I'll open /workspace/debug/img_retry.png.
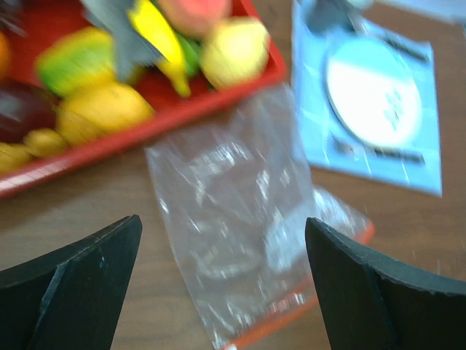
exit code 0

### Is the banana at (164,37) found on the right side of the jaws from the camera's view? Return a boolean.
False

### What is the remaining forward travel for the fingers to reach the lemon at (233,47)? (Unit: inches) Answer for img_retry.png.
About 9.2 in.

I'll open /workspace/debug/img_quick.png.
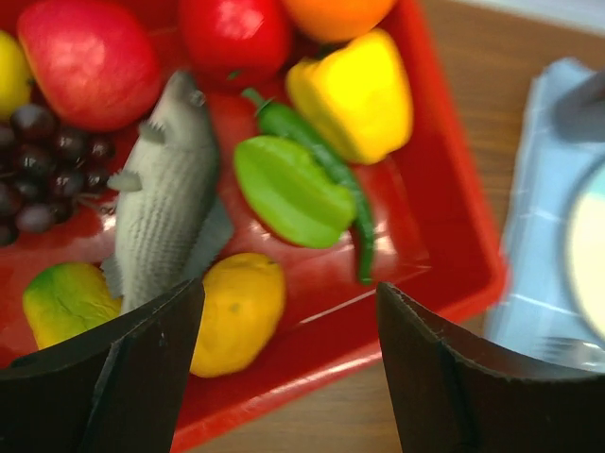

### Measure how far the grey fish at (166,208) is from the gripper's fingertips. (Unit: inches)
About 4.9 in.

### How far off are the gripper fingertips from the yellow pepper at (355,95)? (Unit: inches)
About 6.1 in.

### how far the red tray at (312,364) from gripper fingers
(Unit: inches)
About 4.1 in.

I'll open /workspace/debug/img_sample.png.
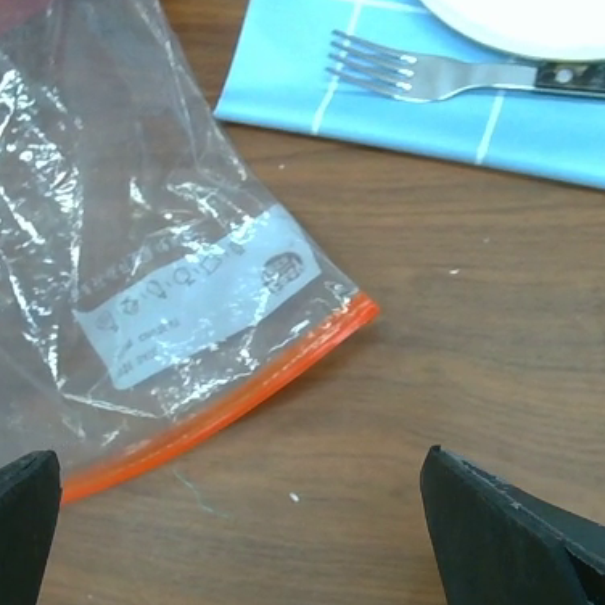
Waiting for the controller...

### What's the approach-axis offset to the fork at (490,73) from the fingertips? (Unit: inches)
About 9.1 in.

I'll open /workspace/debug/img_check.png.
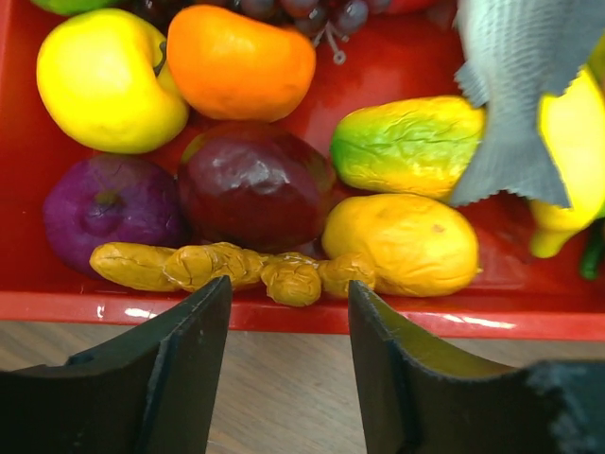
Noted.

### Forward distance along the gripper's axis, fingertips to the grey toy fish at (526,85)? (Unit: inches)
About 3.6 in.

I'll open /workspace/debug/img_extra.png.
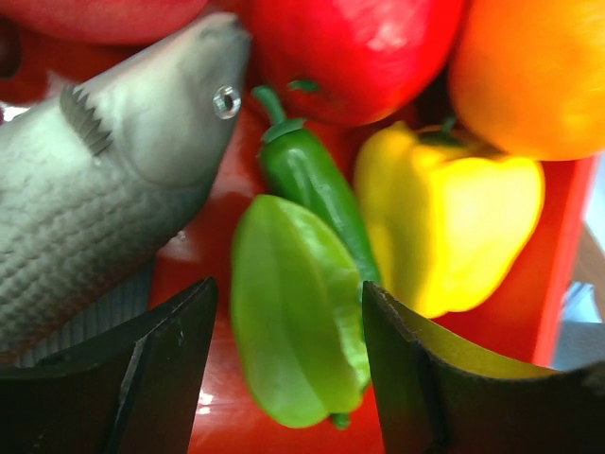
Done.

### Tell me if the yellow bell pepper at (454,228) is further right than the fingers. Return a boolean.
True

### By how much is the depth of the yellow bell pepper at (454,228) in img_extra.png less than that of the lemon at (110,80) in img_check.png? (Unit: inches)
1.5 in.

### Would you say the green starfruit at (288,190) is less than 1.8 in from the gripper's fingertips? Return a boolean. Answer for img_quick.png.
False

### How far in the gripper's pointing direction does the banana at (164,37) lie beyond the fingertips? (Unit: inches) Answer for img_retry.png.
About 8.9 in.

